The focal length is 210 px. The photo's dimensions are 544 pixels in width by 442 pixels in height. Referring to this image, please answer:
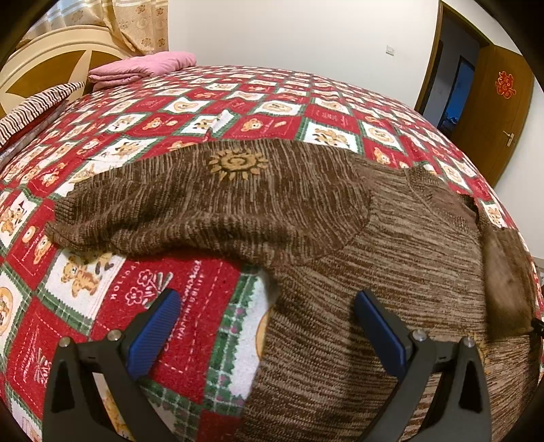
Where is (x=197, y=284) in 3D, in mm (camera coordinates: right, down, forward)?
(-35, 28, 101)

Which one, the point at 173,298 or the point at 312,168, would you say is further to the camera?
the point at 312,168

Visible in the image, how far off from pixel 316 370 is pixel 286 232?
0.235ft

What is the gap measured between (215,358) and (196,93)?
46.2 centimetres

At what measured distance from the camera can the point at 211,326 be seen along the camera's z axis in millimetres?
87

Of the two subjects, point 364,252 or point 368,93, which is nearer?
point 364,252

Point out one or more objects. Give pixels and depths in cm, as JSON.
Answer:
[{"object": "brown sweater", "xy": [390, 238], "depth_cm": 12.7}, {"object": "quilt", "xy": [191, 299], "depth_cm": 9.5}]

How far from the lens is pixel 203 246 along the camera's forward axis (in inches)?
4.21

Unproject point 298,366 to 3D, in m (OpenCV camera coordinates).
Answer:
(0.014, 0.060, 0.077)

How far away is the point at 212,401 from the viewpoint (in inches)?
2.52

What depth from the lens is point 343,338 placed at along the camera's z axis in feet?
0.282

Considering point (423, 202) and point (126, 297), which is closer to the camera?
point (126, 297)

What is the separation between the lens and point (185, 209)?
12.4 cm

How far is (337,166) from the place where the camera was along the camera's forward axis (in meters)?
0.179

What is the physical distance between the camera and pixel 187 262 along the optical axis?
0.108 meters

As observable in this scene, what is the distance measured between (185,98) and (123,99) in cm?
23.3

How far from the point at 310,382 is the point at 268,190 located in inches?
4.70

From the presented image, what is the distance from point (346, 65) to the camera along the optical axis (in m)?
1.375
